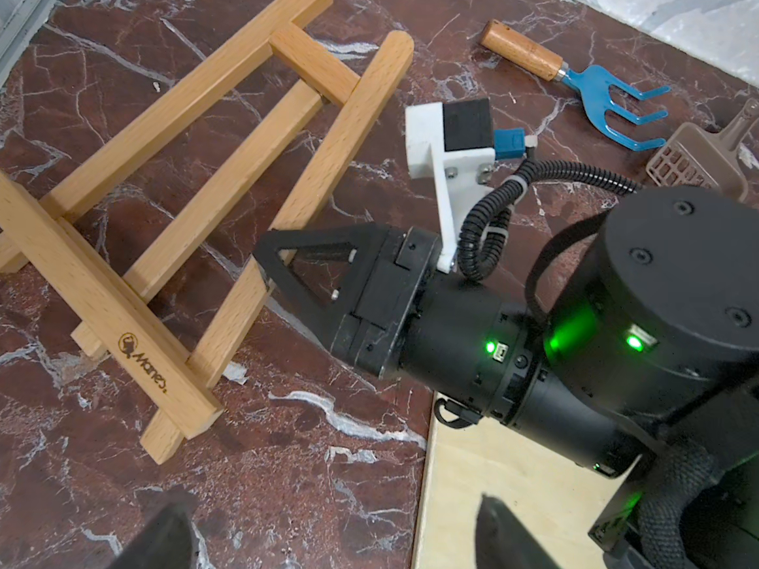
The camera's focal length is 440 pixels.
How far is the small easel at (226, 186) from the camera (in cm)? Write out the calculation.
Real size ≈ 24.5 cm
Edges: (77, 314), (406, 34)
Size in the image = √((406 - 77)² + (314 - 34)²) = 432 px
Depth = focal length × real size / size in the image = 440 × 24.5 / 432 = 25.0 cm
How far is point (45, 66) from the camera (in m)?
0.332
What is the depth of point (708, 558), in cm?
15.1
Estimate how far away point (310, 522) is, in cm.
28.6
